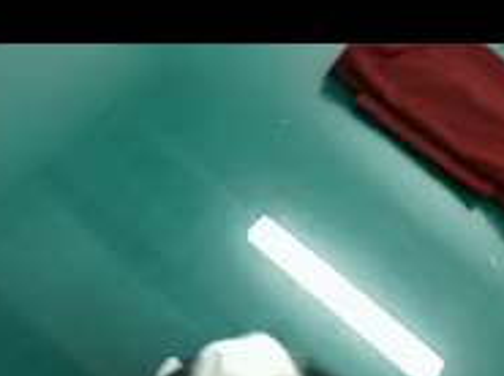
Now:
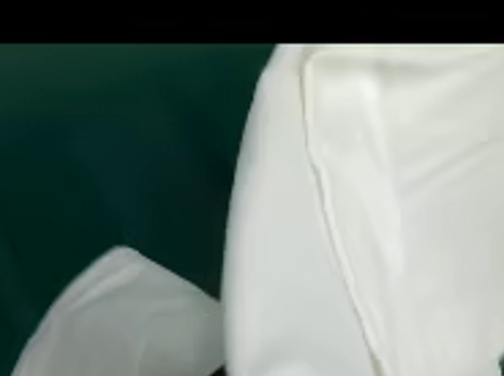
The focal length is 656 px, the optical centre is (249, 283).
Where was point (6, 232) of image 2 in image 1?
out of view
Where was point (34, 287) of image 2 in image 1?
out of view
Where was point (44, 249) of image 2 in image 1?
out of view
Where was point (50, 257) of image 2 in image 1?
out of view
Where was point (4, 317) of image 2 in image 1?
out of view
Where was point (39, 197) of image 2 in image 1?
out of view
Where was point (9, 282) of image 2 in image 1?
out of view
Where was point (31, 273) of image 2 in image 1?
out of view
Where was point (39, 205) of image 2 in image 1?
out of view
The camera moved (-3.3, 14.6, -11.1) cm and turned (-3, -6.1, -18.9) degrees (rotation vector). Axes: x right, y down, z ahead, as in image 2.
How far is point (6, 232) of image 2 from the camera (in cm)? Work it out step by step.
Match in image 1: out of view, so can't triangulate
Estimated depth ≈ 53.5 cm
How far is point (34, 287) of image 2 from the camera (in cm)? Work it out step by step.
Match in image 1: out of view, so can't triangulate
Estimated depth ≈ 53.1 cm
